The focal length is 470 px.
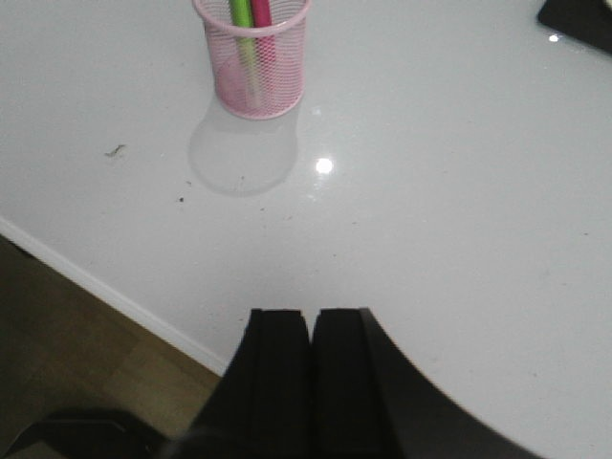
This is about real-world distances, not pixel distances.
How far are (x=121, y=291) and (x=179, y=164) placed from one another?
0.111m

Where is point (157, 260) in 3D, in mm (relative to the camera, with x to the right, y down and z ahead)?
(-112, 30, 346)

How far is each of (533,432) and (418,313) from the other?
9.8 centimetres

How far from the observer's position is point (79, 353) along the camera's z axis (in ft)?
3.591

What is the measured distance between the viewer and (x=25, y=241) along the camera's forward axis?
35.3 centimetres

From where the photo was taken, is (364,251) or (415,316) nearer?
(415,316)

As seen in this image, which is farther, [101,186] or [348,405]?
[101,186]

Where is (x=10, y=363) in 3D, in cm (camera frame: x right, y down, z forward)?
(-68.9, 33.2, 108.5)

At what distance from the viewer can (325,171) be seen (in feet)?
1.258

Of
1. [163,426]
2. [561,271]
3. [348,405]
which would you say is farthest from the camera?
[163,426]

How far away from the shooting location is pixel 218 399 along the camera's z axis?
0.257 ft

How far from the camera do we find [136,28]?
0.459 m

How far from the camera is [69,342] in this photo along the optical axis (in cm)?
110.7

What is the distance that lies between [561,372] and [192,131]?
13.06 inches

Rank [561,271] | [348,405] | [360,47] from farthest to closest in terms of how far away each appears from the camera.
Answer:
[360,47]
[561,271]
[348,405]

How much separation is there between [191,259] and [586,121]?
0.351 metres

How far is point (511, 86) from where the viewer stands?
0.426 m

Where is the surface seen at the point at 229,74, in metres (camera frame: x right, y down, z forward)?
(-0.063, -0.114, 0.369)

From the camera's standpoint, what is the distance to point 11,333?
111.8 centimetres

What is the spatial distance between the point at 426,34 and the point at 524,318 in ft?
0.924

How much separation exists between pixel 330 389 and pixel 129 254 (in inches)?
11.73

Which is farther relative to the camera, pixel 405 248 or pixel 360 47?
pixel 360 47

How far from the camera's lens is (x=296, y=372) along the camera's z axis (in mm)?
85
